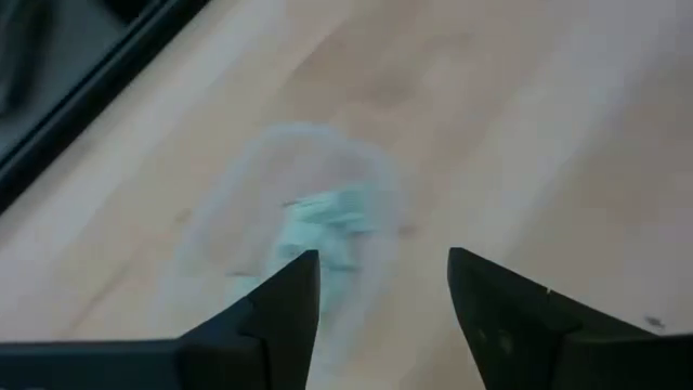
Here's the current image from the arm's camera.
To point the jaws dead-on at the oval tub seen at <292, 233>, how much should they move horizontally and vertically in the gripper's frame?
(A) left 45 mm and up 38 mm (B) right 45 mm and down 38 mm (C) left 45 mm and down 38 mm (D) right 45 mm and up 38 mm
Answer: C
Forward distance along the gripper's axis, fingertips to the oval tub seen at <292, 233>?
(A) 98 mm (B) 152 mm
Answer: A
